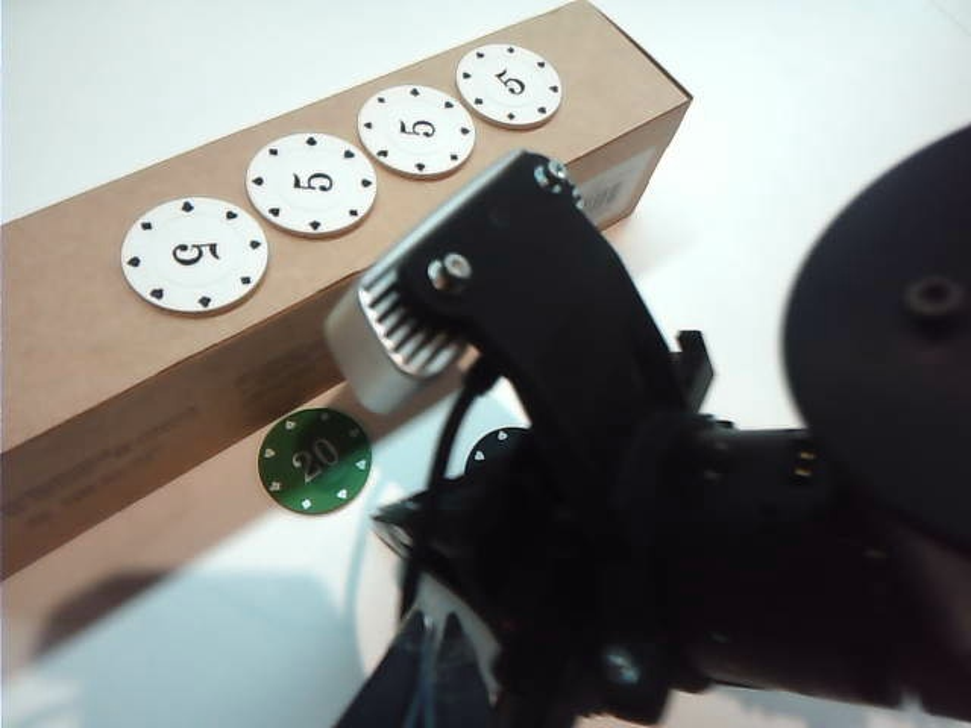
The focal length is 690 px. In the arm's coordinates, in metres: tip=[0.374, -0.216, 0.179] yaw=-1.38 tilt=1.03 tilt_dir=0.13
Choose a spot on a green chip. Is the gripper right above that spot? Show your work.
Green chip: at (314, 454)
Spot straight below the gripper: (411, 710)
Offset right in the image ≈ -0.042 m
Offset up in the image ≈ 0.079 m
Image right, in the arm's axes = (cos(yaw), sin(yaw)) = (cos(-1.38), sin(-1.38)) = (0.190, -0.982)
Image up, in the arm's axes = (-sin(yaw), cos(yaw)) = (0.982, 0.190)
Move = offset right * image right + offset up * image up = -0.042 * (0.190, -0.982) + 0.079 * (0.982, 0.190) = (0.070, 0.056) m
New position = tip + move = (0.374, -0.216) + (0.070, 0.056) = (0.444, -0.160) m
Length of the move = sqrt(0.070^2 + 0.056^2) = 0.090 m
Lined up (within 0.02 m)? 0.090 >= 0.02, so no
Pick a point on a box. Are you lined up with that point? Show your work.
Box: at (126, 390)
Spot straight below the gripper: (411, 710)
Offset right in the image ≈ -0.081 m
Offset up in the image ≈ 0.067 m
Image right, in the arm's axes = (cos(yaw), sin(yaw)) = (cos(-1.38), sin(-1.38)) = (0.190, -0.982)
Image up, in the arm's axes = (-sin(yaw), cos(yaw)) = (0.982, 0.190)
Move = offset right * image right + offset up * image up = -0.081 * (0.190, -0.982) + 0.067 * (0.982, 0.190) = (0.050, 0.092) m
New position = tip + move = (0.374, -0.216) + (0.050, 0.092) = (0.424, -0.124) m
Length of the move = sqrt(0.050^2 + 0.092^2) = 0.105 m
Lined up (within 0.02 m)? 0.105 >= 0.02, so no
